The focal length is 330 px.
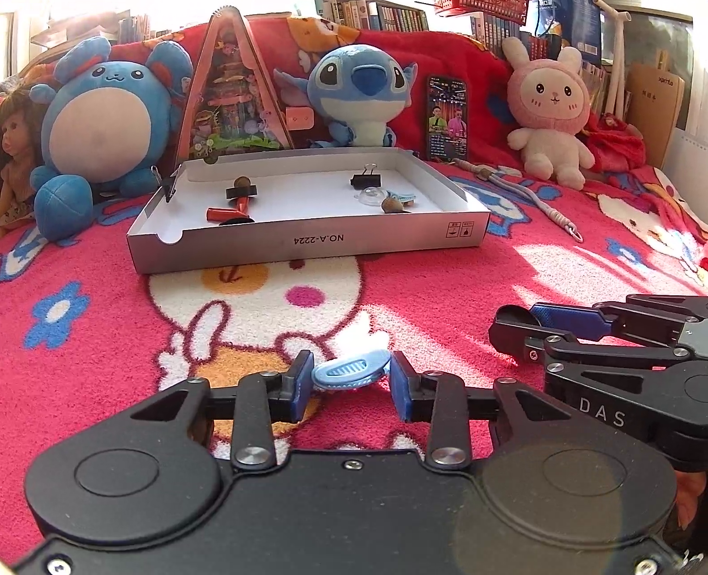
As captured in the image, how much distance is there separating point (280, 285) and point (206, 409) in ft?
0.465

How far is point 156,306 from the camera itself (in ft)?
0.646

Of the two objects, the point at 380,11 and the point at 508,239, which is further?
the point at 380,11

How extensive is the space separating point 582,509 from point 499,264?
249 mm

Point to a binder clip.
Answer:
(169,181)

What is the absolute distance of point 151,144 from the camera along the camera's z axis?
0.346 m

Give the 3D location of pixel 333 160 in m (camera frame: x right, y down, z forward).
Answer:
(-0.027, -0.168, 0.423)

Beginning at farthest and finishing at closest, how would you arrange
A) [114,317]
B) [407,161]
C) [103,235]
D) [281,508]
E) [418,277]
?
[407,161], [103,235], [418,277], [114,317], [281,508]

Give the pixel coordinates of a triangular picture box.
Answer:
(232, 99)

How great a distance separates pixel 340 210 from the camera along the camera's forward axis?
0.327 metres

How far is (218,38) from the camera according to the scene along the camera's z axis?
11.99 inches

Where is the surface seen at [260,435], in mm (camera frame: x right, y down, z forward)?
(-21, 33, 68)

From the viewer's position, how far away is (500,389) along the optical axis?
0.091 metres

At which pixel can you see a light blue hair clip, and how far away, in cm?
(350, 376), 14.1 cm

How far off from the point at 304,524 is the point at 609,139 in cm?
76.6

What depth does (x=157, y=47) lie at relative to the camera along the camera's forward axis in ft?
1.002

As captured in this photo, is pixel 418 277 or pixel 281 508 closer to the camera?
pixel 281 508

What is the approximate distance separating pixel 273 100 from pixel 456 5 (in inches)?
17.23

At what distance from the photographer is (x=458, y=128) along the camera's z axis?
51.4cm

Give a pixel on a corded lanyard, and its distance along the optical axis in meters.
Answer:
(534, 197), 0.383 meters

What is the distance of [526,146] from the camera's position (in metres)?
0.507

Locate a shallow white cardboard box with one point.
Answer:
(309, 246)

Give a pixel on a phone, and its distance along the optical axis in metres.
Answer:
(446,116), 0.506 metres
